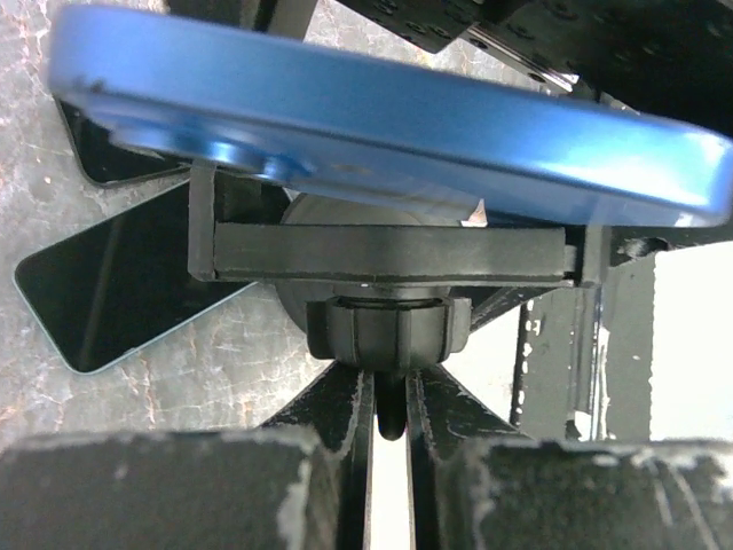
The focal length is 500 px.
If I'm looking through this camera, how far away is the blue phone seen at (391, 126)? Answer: Approximately 4.7 cm
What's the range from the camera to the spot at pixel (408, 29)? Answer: Approximately 12.8 cm
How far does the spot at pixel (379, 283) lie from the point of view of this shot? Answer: Approximately 9.8 cm
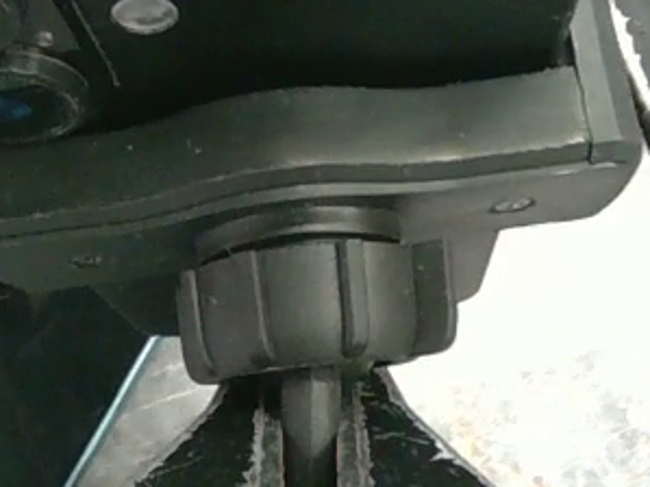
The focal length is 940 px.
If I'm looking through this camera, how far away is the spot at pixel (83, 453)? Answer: Approximately 27.7 cm
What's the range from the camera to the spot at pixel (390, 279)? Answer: Approximately 9.9 cm
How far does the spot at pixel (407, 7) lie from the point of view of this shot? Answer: Approximately 8.5 cm
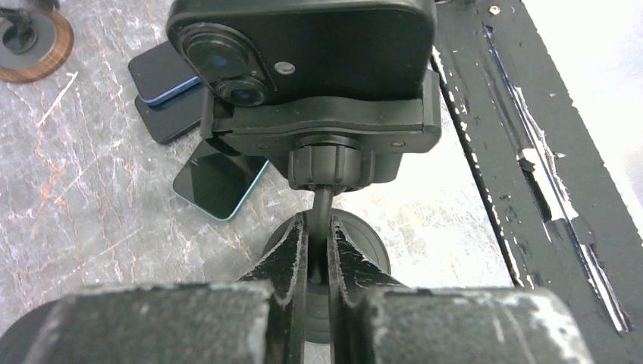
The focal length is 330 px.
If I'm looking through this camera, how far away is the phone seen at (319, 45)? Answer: Approximately 8.5 cm
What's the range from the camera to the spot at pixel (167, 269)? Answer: Approximately 29.4 cm
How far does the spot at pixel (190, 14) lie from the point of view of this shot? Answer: Approximately 7.8 cm
